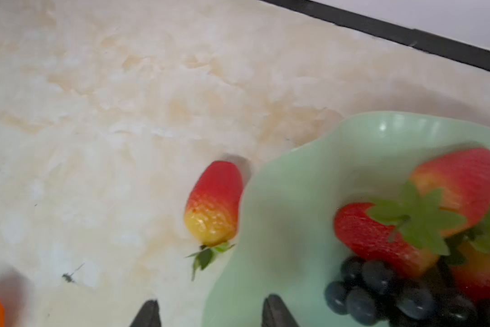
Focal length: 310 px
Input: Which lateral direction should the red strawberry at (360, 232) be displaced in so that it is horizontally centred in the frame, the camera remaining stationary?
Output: left
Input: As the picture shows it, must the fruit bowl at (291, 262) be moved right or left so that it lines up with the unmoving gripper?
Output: left
